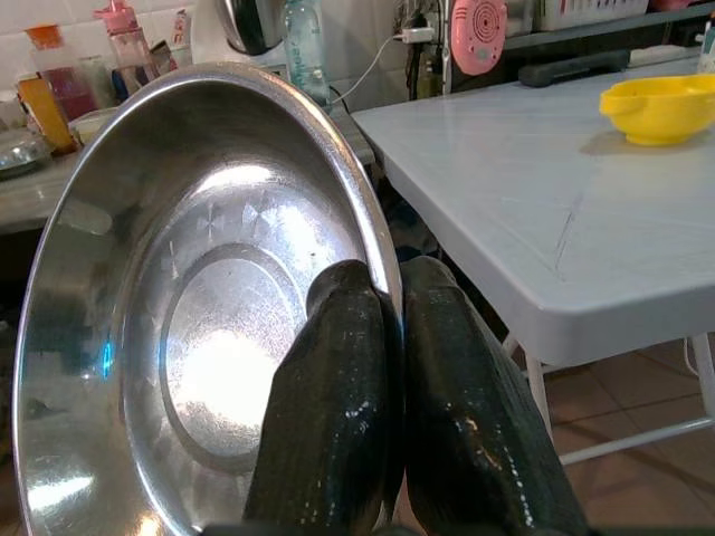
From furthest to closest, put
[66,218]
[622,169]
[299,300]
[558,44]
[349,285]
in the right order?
[558,44]
[622,169]
[66,218]
[299,300]
[349,285]

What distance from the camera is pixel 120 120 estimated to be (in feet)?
0.467

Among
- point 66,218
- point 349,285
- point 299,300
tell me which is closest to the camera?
point 349,285

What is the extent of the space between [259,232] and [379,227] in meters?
0.073

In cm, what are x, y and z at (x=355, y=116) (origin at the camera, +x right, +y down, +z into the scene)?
(-0.1, -27.5, 84.9)

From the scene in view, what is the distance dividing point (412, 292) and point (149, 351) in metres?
0.135

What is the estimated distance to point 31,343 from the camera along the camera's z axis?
6.61 inches

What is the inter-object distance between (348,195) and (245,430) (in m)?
0.092

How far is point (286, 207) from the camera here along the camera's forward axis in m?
0.140

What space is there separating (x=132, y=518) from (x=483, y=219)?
0.316m

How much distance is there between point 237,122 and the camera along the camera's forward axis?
13.3 cm

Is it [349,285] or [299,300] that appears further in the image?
[299,300]

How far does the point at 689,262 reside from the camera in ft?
0.920

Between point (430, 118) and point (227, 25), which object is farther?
point (227, 25)

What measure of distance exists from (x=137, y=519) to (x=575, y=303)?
24.0 centimetres

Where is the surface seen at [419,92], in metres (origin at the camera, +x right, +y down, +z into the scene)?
(0.156, -0.424, 1.119)

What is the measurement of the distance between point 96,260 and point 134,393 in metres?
0.053

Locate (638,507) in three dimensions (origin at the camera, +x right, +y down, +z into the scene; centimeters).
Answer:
(52.6, 45.5, 84.2)

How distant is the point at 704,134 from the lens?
0.468 meters

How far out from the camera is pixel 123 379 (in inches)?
6.98

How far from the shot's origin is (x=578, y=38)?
92.1cm

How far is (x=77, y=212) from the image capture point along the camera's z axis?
16.5 centimetres
